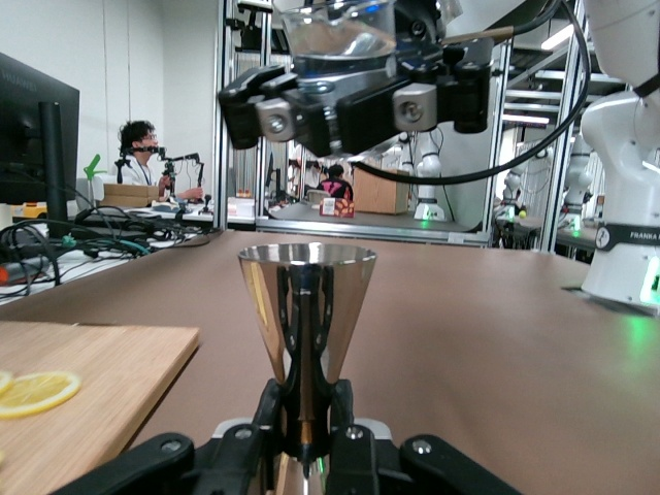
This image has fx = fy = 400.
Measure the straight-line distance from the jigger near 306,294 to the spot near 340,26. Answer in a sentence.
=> The straight-line distance between the jigger near 306,294 and the spot near 340,26 is 7.7in.
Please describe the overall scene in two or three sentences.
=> A black gripper holds a shiny metal jigger above a work surface, while another gripper above it holds a clear container. A wooden board with slices of citrus fruit lies to the left, near a monitor and a tangle of cables. White robot arms, metal frames and people are visible in the laboratory-like background.
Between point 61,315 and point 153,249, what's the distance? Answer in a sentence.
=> A straight line from point 61,315 to point 153,249 would be 20.8in long.
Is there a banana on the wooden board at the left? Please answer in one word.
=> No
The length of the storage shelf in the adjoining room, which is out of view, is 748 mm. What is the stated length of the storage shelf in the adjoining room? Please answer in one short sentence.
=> The storage shelf is 748 mm long.
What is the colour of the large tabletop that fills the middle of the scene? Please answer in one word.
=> Brown
